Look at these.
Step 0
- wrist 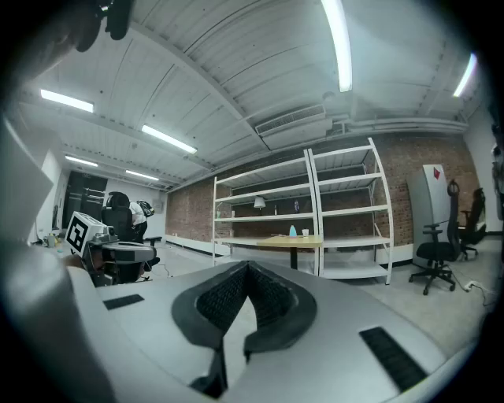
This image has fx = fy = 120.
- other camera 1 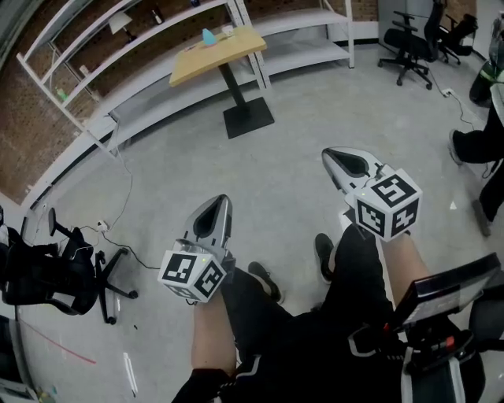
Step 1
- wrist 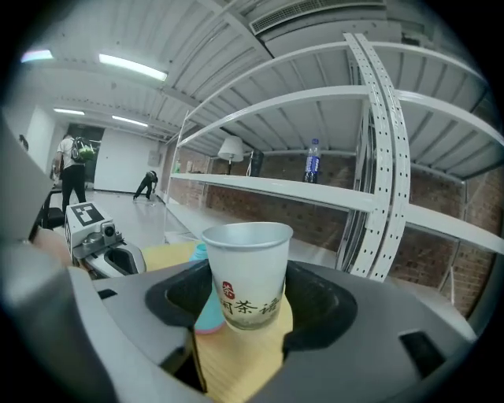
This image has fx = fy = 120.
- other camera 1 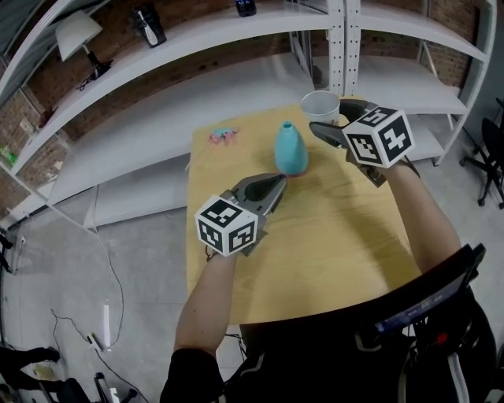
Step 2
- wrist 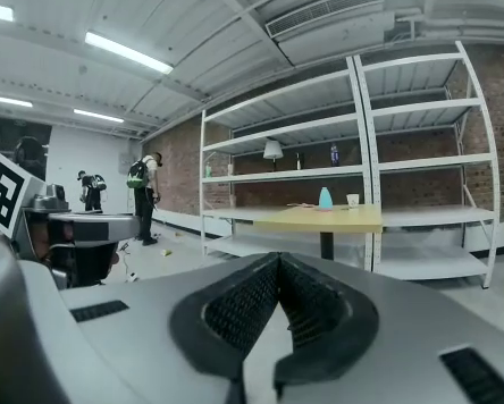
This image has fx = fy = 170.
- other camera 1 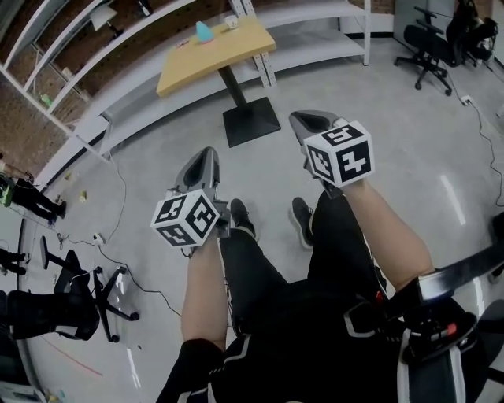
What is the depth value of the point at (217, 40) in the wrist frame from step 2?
1.69 meters.
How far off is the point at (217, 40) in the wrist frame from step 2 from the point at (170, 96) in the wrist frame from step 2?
Around 1.89 meters.
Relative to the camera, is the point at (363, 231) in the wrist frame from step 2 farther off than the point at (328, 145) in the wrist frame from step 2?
No
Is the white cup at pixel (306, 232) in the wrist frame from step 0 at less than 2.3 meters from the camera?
Yes
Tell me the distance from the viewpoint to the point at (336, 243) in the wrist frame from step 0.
I'd say 1.32 meters.
